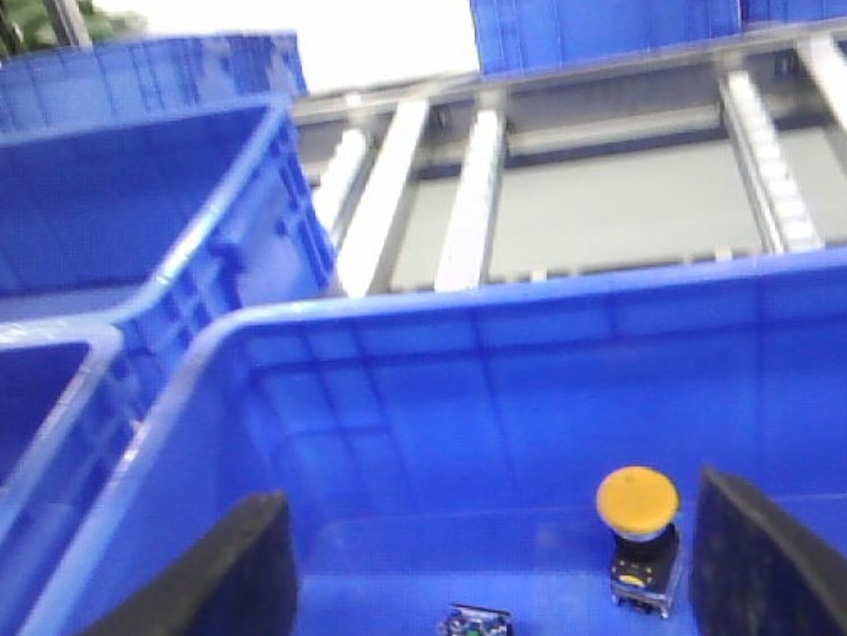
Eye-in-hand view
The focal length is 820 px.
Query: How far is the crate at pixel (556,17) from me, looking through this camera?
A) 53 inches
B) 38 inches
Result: A
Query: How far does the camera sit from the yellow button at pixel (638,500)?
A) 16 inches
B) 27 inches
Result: A
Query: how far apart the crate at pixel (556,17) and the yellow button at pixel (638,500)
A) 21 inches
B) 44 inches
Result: B
